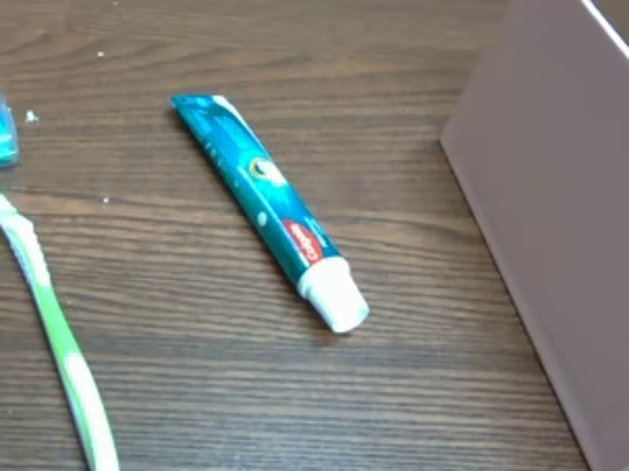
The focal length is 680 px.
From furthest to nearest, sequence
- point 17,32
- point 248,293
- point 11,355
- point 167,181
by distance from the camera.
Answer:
point 17,32 → point 167,181 → point 248,293 → point 11,355

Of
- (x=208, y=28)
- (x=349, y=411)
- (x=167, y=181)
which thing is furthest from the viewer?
(x=208, y=28)

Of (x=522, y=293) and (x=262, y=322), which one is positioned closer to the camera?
(x=262, y=322)

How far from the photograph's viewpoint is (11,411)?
210 mm

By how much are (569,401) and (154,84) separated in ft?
0.78

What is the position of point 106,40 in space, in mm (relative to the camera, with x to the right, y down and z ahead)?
(-114, -107, 359)

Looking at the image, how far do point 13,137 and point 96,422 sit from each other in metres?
0.14

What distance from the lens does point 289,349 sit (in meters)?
0.26

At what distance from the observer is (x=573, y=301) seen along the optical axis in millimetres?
274

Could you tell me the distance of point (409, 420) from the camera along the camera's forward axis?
251mm

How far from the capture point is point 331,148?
0.34 m

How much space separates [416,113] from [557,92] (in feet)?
0.35

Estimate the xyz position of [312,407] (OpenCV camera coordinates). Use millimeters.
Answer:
(-1, 62, 243)

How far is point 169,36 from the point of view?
1.232ft

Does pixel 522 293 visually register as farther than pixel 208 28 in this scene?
No

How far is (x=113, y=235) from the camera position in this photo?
0.889 feet

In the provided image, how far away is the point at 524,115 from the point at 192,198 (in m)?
0.14

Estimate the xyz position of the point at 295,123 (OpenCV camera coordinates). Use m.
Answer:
(-0.011, -0.057, 0.349)

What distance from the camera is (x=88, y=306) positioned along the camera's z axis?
24.5 centimetres

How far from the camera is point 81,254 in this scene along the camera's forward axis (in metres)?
0.26

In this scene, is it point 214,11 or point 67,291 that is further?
point 214,11

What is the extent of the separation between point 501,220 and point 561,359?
6.7 cm

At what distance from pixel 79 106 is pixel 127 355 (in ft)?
0.47
